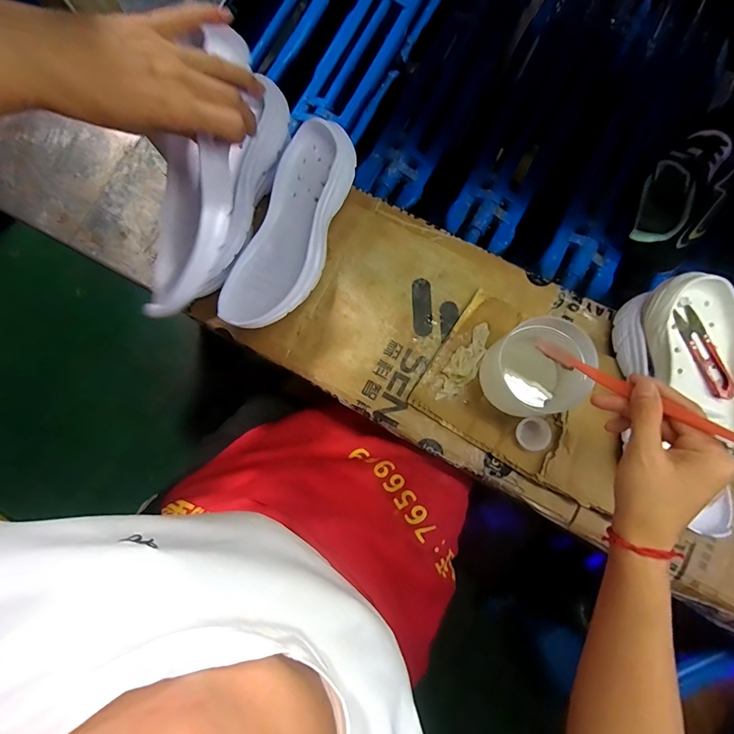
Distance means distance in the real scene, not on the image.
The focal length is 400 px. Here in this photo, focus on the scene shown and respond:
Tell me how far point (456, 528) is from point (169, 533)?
0.380 meters

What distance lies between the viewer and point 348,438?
0.530 meters

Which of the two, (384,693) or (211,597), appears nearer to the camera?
(211,597)

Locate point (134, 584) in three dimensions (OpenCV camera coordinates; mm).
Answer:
(-116, 109, 197)

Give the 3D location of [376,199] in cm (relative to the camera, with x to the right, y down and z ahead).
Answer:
(1.2, -21.2, 50.1)

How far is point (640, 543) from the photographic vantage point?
282mm

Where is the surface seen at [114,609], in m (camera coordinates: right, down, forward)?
(-0.119, 0.114, 0.186)

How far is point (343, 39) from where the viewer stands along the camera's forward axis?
603 mm

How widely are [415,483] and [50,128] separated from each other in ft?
2.249

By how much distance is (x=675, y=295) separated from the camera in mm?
388

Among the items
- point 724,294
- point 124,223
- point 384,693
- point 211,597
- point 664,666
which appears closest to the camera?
point 211,597

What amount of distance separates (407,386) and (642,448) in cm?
24.0

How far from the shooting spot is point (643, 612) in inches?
11.01

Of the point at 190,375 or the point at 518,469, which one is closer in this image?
the point at 518,469

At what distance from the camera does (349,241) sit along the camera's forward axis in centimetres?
49.4

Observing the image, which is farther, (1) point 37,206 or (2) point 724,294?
(1) point 37,206

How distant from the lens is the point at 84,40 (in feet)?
0.734

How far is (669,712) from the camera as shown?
0.271 metres

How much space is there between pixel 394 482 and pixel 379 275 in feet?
0.870

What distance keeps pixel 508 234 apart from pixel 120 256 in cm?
51.6

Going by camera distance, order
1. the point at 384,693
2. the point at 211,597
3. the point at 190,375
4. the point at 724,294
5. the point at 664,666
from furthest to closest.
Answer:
1. the point at 190,375
2. the point at 724,294
3. the point at 664,666
4. the point at 384,693
5. the point at 211,597

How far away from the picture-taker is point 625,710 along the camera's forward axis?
0.278 meters

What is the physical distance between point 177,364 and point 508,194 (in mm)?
1102
